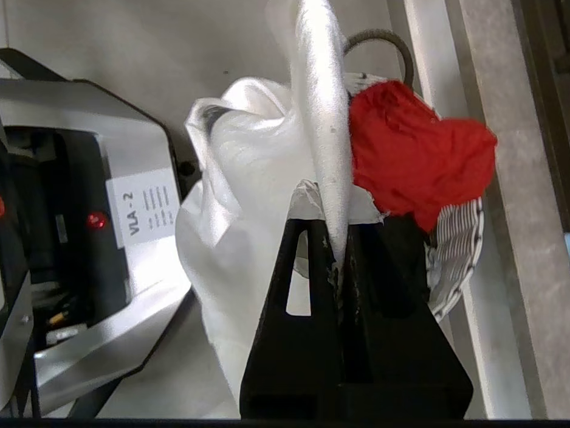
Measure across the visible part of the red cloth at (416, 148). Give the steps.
Actual size ≈ 15.2 cm
Opposite edges: (385, 211), (435, 113)
Size in pixels = √((435 - 385)² + (211 - 113)²) = 110 px
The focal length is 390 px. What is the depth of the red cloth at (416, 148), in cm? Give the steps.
Distance = focal length × actual size / size in pixels = 390 × 15.2 / 110 = 53.9 cm
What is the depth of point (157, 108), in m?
0.836
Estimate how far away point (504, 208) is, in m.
0.614
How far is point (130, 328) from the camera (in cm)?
56.4
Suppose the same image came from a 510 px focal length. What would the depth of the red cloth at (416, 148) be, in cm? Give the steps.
Distance = focal length × actual size / size in pixels = 510 × 15.2 / 110 = 70.5 cm
